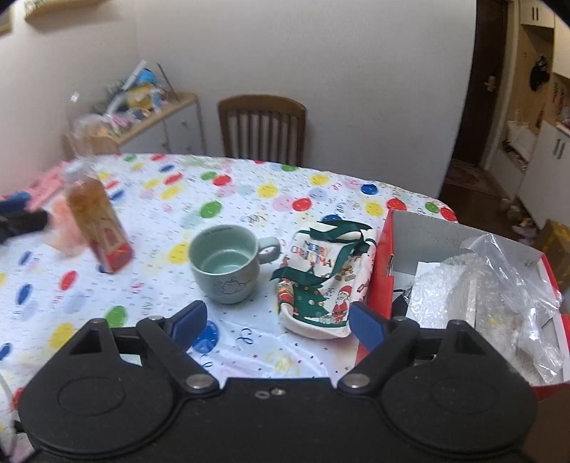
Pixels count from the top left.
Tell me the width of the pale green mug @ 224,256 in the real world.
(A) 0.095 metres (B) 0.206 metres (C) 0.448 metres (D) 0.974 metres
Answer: (A) 0.095 metres
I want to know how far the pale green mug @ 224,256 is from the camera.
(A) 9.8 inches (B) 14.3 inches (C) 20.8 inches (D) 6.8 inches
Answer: (B) 14.3 inches
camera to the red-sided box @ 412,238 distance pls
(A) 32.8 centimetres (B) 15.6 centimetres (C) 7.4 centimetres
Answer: (A) 32.8 centimetres
